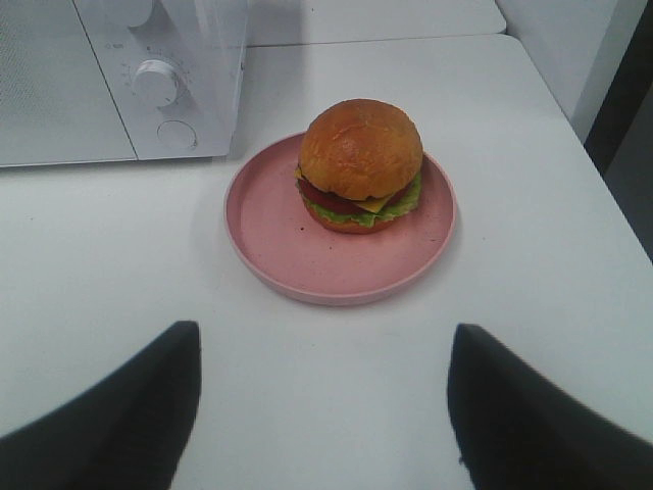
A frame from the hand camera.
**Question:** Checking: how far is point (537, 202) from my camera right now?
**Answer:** 17.8 inches.

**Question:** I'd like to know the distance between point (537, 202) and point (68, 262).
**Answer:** 16.3 inches.

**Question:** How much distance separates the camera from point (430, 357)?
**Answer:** 14.3 inches.

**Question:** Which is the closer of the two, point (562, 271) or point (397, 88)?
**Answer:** Point (562, 271).

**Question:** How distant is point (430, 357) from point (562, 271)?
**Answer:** 5.2 inches.

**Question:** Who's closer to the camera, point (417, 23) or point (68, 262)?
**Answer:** Point (68, 262).

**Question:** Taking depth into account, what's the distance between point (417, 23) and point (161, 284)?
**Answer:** 18.5 inches.

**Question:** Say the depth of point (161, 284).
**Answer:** 16.8 inches.

